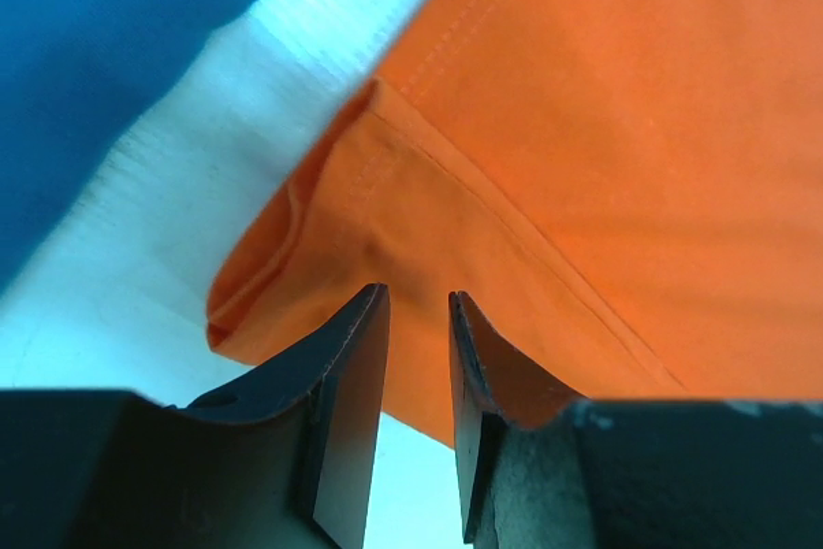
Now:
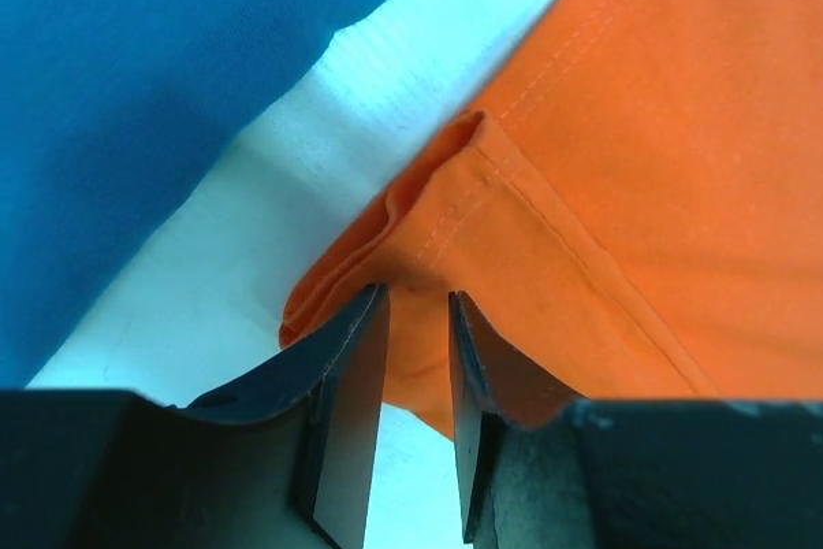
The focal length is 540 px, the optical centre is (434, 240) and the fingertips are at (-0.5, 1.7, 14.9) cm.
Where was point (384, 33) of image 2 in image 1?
[266, 27]
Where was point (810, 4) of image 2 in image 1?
out of view
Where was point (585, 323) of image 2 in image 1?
[516, 290]
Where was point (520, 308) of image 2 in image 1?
[445, 278]
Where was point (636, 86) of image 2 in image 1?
[542, 53]
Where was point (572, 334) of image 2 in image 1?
[502, 302]
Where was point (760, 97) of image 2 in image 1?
[672, 59]
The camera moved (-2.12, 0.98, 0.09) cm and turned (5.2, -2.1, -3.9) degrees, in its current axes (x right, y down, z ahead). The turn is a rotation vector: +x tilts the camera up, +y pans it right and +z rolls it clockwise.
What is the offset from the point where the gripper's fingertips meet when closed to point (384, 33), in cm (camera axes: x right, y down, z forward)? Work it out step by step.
Match in image 1: (266, 27)
Lens distortion: small
Without the rotation = (266, 27) rotated by (-5.2, 2.1, 3.9) degrees = (305, 74)
Disparity in x = 305 - 384 = -79 px
Pixels from centre = 305 - 434 = -129 px
Depth = (focal length · move right - pixels from centre · move ahead) / disparity = (540 · (-2.12) - (-129) · 0.09) / (-79) = (-1144.8 - (-11.61)) / (-79) = -1133.19 / (-79) = 14.3 cm
Right of the camera = (x - centre x) · depth / focal length = (384 - 434) · 14.3 / 540 = -1.3 cm
Down from the camera = (y - centre y) · depth / focal length = (33 - 240) · 14.3 / 540 = -5.5 cm
From the fingertips = (right, down, depth) - fingertips = (-1.3, -5.5, 14.3) - (-0.5, 1.7, 14.9) = (-0.8, -7.2, -0.6) cm
Between the fingers? no
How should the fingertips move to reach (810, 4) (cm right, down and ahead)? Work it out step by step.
Match in image 1: out of view, so can't triangulate
Depth ≈ 18.4 cm
Right of the camera ≈ 13.0 cm
Down from the camera ≈ -8.1 cm
From the fingertips = (right, down, depth) - fingertips = (13.0, -8.1, 18.4) - (-0.5, 1.7, 14.9) = (13.5, -9.8, 3.5) cm
Between the fingers? no
